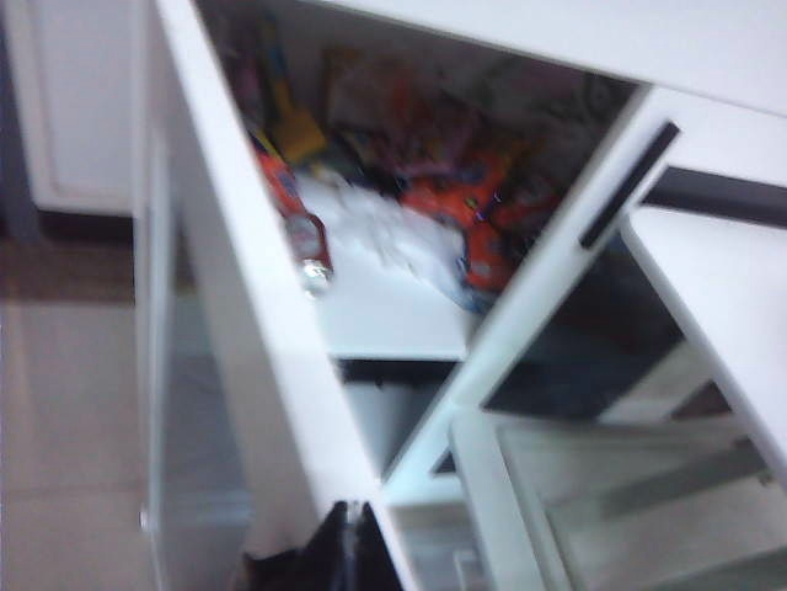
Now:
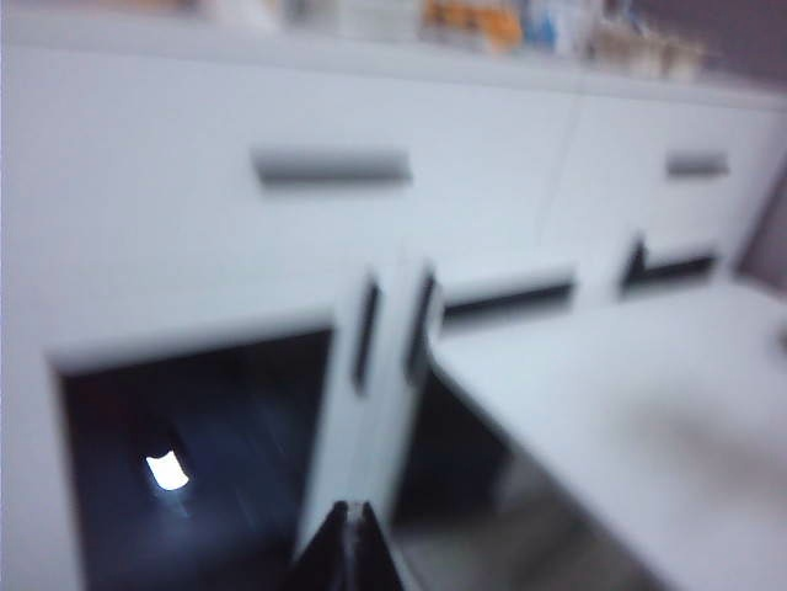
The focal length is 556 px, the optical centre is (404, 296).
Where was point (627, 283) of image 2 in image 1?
out of view
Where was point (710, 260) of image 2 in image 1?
out of view
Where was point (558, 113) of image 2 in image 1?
out of view
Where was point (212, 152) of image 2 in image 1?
out of view
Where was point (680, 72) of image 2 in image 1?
out of view
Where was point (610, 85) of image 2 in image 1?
out of view
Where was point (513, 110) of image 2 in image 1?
out of view
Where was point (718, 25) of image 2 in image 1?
out of view
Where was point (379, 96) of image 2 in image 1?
out of view
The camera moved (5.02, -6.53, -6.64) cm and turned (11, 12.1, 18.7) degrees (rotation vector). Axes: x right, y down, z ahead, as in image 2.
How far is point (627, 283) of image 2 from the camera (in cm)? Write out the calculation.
Match in image 1: out of view, so can't triangulate
Depth ≈ 89.4 cm
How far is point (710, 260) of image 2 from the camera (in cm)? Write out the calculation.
Match in image 1: out of view, so can't triangulate
Depth ≈ 100.5 cm
